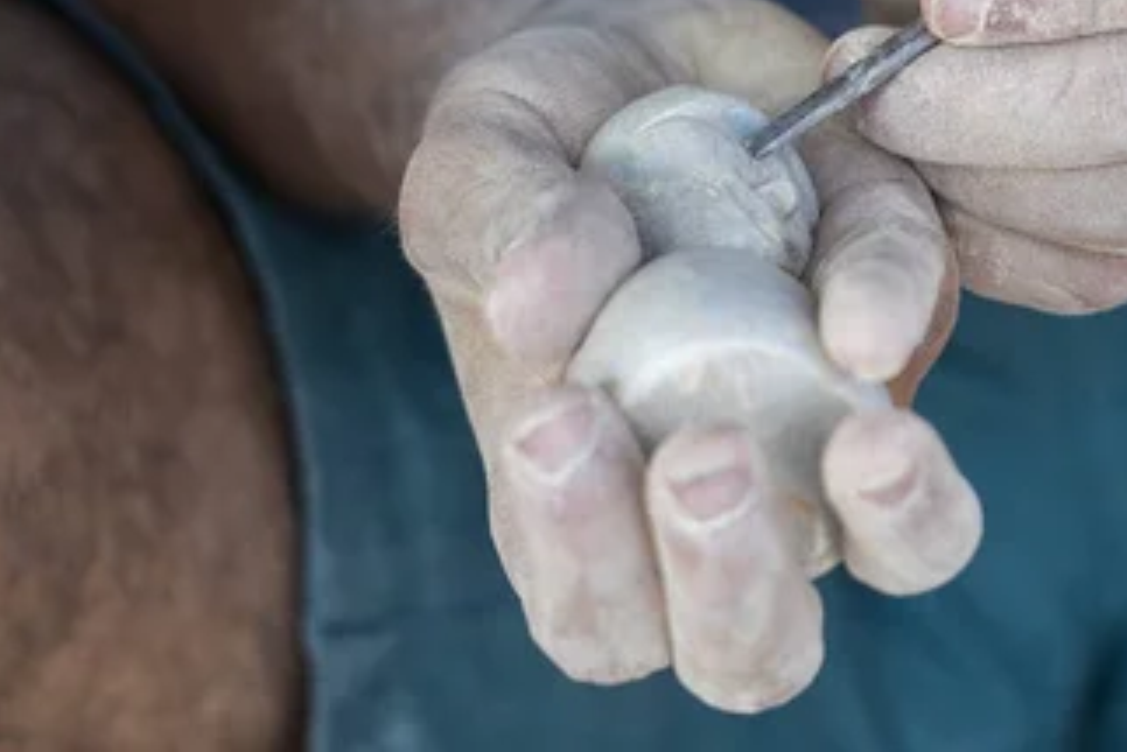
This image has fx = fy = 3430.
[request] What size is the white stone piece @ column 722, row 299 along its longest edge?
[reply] about 7.4cm
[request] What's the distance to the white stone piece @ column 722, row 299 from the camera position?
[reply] about 50.3cm
